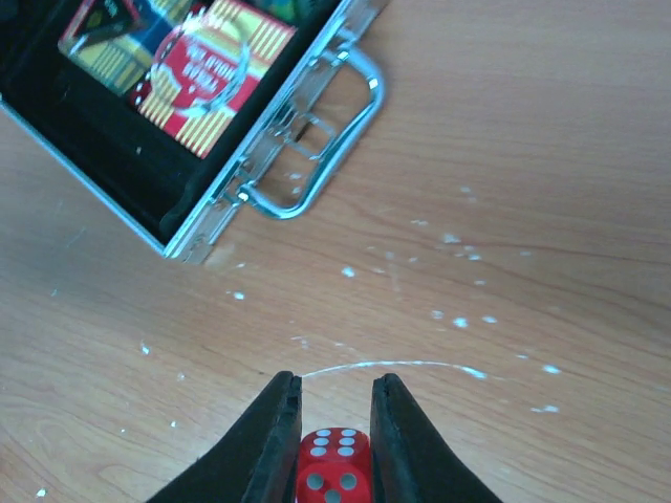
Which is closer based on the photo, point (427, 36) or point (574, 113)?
point (574, 113)

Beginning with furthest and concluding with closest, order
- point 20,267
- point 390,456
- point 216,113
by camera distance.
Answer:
1. point 20,267
2. point 216,113
3. point 390,456

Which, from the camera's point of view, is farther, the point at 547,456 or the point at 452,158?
the point at 452,158

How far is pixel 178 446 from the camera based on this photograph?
23.6 centimetres

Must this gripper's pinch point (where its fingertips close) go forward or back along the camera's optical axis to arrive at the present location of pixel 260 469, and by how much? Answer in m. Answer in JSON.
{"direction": "back", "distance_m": 0.041}

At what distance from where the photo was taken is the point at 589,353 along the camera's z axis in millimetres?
185

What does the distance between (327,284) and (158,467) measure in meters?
0.147

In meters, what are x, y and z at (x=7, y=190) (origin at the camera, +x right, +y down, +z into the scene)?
(-0.258, -0.047, 0.320)

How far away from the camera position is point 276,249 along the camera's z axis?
0.791ft

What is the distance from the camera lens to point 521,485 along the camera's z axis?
18.3 cm

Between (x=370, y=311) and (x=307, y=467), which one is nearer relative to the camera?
(x=307, y=467)

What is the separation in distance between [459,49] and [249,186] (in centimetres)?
14.2

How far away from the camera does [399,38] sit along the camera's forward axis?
0.243 m

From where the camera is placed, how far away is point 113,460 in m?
0.247

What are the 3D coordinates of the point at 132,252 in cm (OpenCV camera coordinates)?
(-13.5, 0.2, 27.2)

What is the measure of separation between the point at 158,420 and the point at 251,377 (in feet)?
0.217

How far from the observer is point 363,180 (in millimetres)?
233

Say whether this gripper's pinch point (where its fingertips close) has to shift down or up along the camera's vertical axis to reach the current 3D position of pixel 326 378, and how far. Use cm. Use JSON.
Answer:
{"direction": "down", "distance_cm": 3.6}

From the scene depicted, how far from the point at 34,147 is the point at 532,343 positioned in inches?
14.80

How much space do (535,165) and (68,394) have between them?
1.030 ft

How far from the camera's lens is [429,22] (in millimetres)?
239

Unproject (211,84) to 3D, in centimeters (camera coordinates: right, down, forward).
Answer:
(-7.2, -9.6, 23.7)

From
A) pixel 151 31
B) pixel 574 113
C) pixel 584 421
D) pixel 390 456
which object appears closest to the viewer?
pixel 390 456

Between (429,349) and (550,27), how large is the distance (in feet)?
0.600

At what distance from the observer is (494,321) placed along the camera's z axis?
0.199m

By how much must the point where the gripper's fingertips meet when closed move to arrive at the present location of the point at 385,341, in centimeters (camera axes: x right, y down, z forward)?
(2.4, 1.5, 11.7)

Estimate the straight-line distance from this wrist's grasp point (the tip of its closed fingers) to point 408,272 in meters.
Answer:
0.127
